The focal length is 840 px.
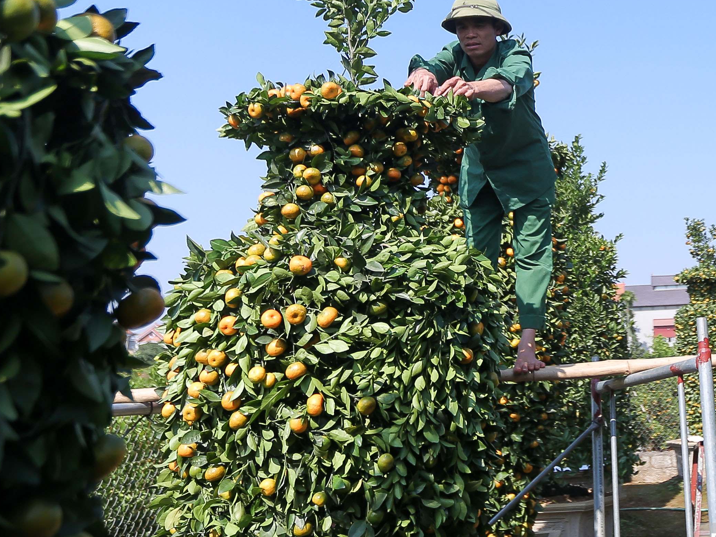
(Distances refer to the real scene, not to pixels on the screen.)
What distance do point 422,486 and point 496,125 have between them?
2.14 meters

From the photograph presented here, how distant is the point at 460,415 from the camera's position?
3198mm

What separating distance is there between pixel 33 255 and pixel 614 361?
3429 mm

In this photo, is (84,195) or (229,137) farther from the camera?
(229,137)

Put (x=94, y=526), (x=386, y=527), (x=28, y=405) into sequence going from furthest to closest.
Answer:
(x=386, y=527), (x=94, y=526), (x=28, y=405)

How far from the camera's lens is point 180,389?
3219 mm

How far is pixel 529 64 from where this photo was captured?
4355mm

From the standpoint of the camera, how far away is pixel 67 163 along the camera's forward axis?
128cm

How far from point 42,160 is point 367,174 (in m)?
2.42

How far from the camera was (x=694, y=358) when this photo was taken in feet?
11.9

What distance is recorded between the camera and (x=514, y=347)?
7.36m

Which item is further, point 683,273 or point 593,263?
point 683,273

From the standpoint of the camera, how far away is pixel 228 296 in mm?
3095

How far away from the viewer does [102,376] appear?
139 centimetres

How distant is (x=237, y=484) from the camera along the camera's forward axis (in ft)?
9.94

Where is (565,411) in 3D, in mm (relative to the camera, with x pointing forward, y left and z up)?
(8939, -2145, -1483)

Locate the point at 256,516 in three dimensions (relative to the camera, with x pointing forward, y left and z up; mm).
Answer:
(3002, 363, -886)

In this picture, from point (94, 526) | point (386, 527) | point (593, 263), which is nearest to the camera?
point (94, 526)

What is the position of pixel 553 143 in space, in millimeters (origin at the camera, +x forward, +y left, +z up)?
(10649, -2410, 1550)

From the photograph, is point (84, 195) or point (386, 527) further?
point (386, 527)

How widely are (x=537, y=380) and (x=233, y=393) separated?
6.02 ft

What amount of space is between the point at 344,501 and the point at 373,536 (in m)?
0.15

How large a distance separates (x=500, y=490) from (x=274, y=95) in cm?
478
